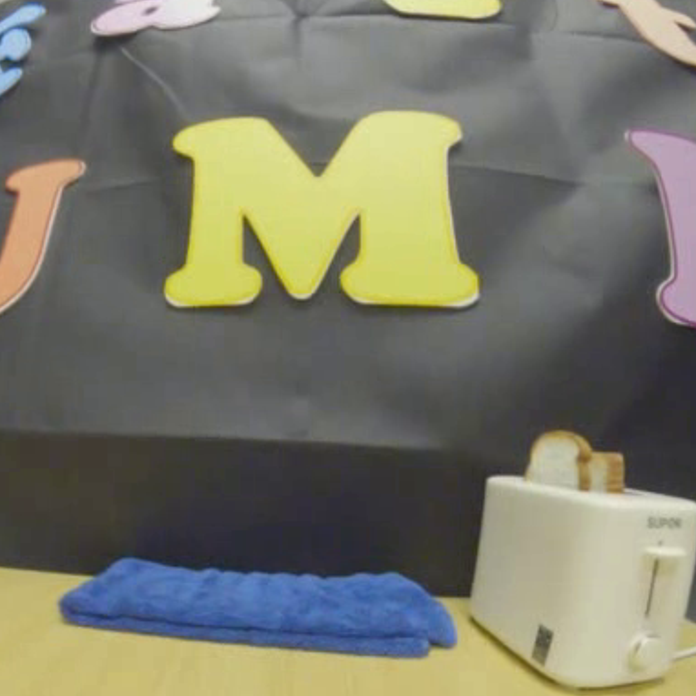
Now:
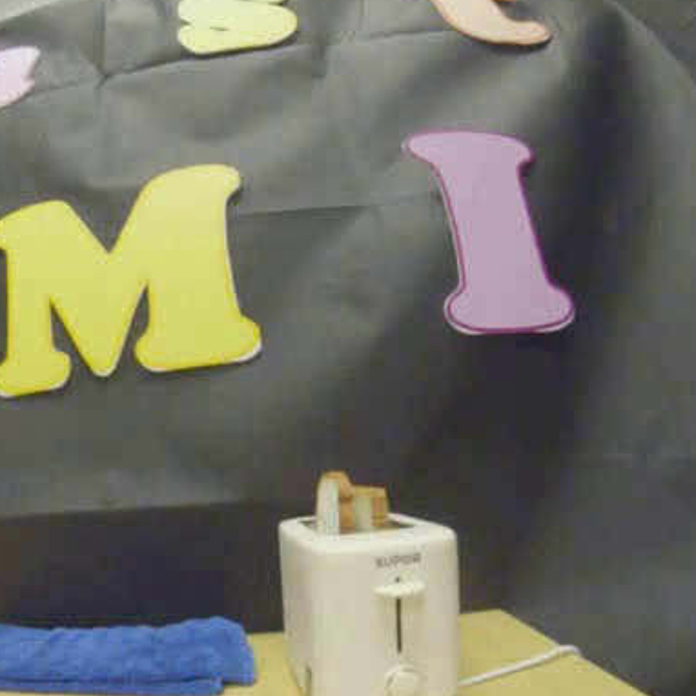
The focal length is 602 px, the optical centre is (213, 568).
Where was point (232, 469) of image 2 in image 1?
[437, 416]
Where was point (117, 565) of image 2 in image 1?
[287, 505]
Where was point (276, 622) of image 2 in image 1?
[459, 585]
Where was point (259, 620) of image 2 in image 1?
[439, 581]
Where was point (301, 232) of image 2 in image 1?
[518, 195]
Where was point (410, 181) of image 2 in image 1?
[624, 169]
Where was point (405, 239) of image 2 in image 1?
[619, 222]
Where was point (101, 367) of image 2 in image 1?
[298, 289]
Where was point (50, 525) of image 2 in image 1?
[215, 453]
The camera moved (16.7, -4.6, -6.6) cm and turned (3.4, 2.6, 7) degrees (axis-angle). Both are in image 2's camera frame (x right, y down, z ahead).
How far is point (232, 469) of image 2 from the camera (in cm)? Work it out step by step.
Match in image 1: (437, 416)
Lens distortion: too large to triangulate
Estimated depth: about 69.6 cm
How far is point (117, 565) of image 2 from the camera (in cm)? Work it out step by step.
Match in image 1: (287, 505)
Lens distortion: too large to triangulate
Estimated depth: about 75.8 cm
